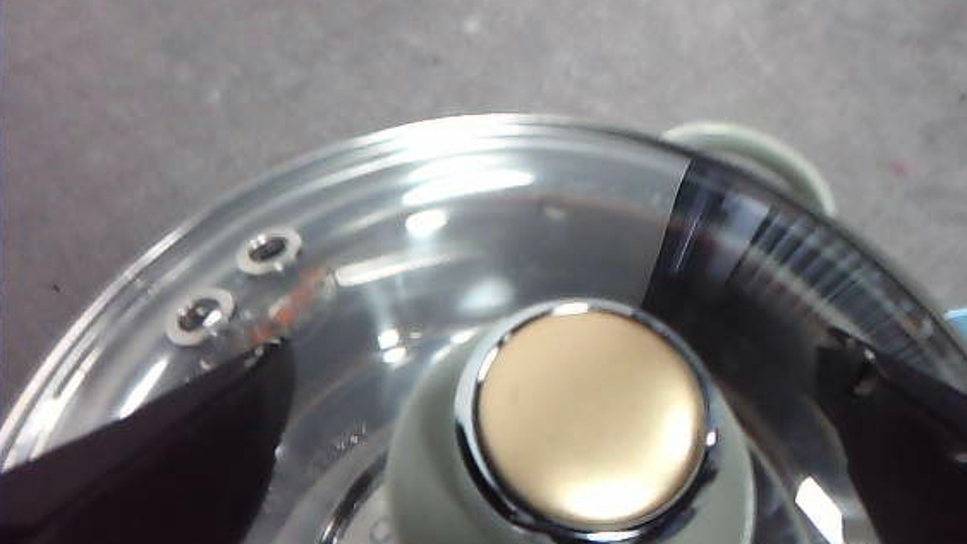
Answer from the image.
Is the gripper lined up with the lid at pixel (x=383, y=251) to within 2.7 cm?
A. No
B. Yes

A.

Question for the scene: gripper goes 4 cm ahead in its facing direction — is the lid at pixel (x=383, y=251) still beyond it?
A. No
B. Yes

B.

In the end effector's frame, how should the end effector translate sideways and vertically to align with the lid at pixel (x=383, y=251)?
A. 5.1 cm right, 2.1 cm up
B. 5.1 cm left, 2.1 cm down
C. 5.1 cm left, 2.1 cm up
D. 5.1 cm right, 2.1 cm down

B.

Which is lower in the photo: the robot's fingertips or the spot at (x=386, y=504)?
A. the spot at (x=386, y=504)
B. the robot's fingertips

A.

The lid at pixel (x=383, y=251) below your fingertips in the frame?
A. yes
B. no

B.

